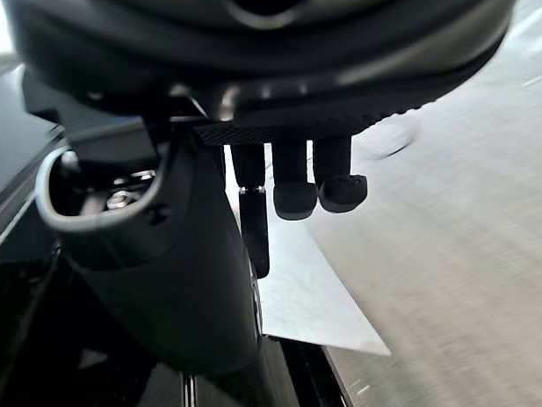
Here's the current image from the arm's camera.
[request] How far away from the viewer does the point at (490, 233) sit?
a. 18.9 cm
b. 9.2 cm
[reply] a
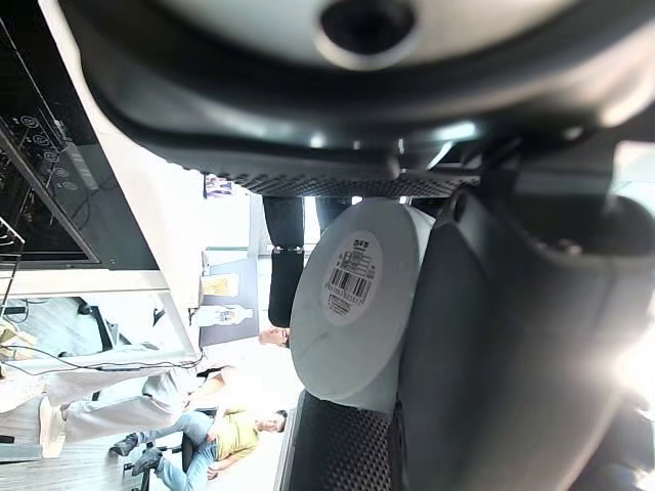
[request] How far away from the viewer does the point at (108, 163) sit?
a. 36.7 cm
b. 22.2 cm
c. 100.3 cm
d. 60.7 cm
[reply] a
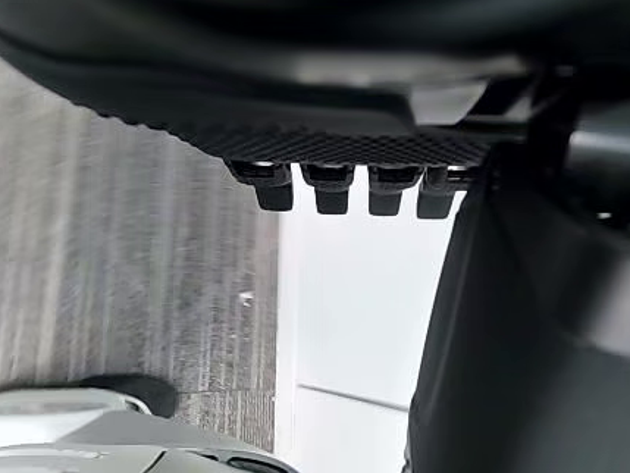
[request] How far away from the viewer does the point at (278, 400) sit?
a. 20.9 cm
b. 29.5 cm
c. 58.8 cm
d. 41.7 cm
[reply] c
